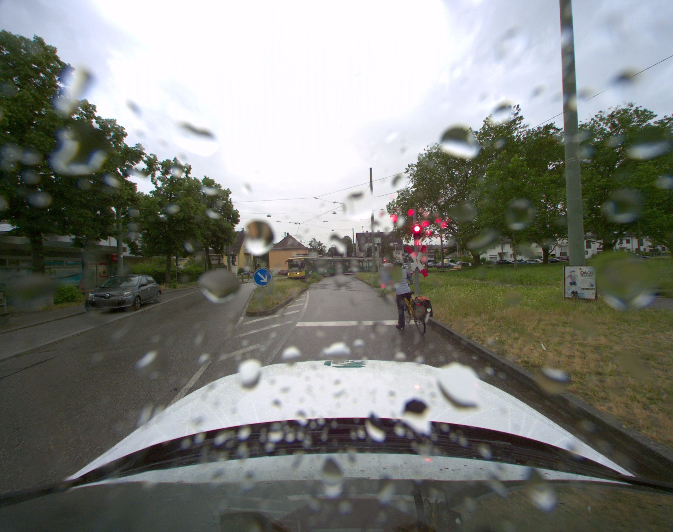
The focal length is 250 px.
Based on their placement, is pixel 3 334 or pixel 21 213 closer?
pixel 3 334

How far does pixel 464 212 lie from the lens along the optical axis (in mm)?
28994

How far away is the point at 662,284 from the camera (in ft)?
33.4

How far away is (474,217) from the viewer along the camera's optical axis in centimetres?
2679

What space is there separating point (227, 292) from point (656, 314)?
36.2 feet

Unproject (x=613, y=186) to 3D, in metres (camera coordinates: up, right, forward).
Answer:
(8.12, 28.77, 26.65)

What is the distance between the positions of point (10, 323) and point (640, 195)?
39343mm

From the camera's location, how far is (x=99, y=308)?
10.1 m

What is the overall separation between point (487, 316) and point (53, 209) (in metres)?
19.8

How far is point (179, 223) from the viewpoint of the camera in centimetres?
2144

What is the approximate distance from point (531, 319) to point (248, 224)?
8.47 meters

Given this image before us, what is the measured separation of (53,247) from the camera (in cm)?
1733

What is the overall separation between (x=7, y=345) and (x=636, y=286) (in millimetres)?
20367

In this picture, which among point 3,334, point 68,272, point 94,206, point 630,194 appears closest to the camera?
point 3,334

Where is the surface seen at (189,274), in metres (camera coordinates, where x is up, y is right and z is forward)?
(-1.30, -19.99, 33.20)

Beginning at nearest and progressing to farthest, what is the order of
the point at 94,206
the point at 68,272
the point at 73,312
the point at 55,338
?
the point at 55,338 < the point at 73,312 < the point at 94,206 < the point at 68,272

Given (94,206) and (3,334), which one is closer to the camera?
(3,334)

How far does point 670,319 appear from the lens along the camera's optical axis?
514 cm

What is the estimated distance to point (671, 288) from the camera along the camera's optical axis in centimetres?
905

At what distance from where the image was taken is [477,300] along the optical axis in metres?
6.73

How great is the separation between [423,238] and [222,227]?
2758 cm

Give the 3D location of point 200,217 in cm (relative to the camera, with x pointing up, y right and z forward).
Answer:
(411, -1242, 2221)

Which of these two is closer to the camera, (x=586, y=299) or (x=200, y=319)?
(x=586, y=299)
